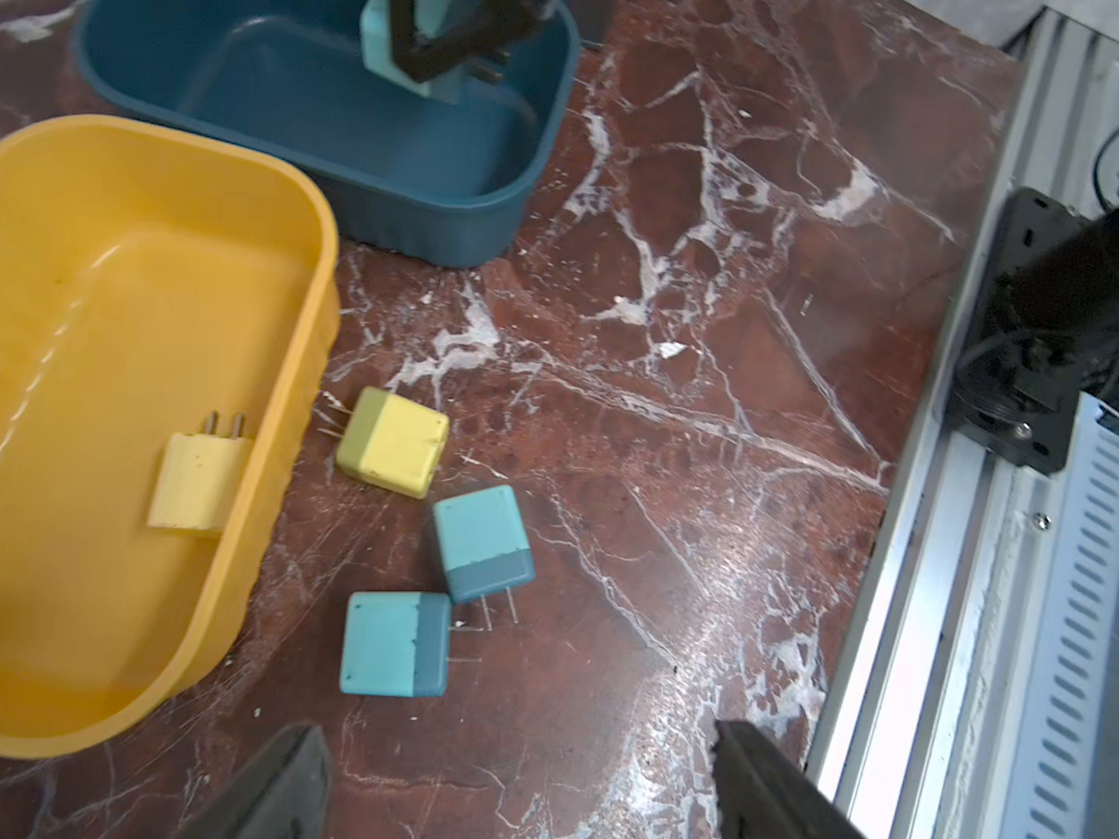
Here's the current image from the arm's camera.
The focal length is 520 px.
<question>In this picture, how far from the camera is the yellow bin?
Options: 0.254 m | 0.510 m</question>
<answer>0.254 m</answer>
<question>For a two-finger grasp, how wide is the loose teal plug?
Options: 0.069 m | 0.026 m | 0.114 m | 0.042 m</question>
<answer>0.042 m</answer>
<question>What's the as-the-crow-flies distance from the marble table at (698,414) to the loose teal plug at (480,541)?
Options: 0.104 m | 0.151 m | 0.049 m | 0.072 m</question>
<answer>0.151 m</answer>
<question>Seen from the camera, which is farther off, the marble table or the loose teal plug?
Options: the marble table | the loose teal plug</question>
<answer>the marble table</answer>
